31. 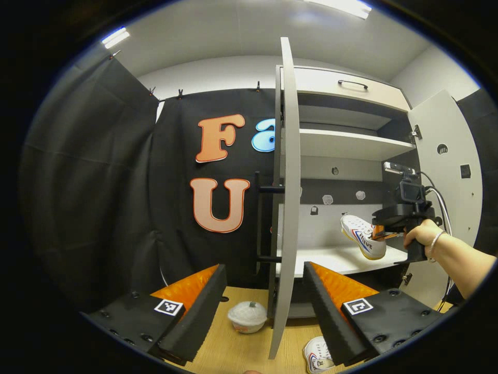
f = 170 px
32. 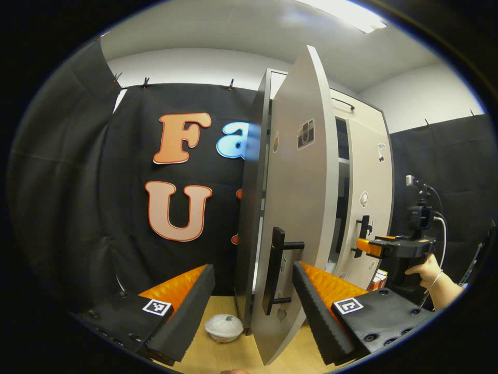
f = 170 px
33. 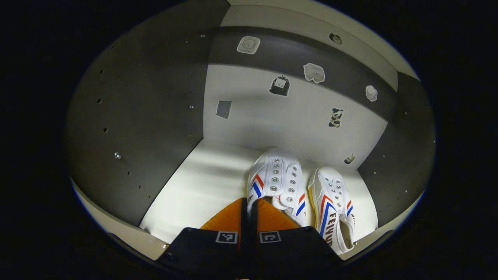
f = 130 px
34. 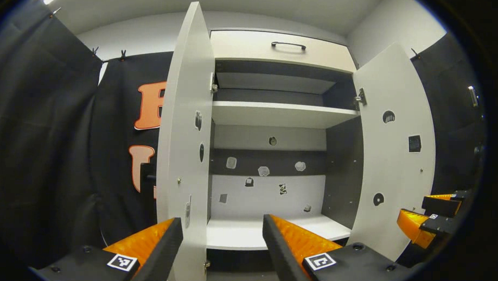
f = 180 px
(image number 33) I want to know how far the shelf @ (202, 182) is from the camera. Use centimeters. 18.3 centimeters
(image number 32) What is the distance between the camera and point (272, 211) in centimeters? 31.0 centimeters
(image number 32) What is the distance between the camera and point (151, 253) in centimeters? 68.3 centimeters
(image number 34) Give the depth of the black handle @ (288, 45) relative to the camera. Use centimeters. 48.5 centimeters
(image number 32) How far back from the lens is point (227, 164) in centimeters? 77.2 centimeters
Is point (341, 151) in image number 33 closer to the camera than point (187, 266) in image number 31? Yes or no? yes
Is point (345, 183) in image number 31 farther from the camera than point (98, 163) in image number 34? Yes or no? no
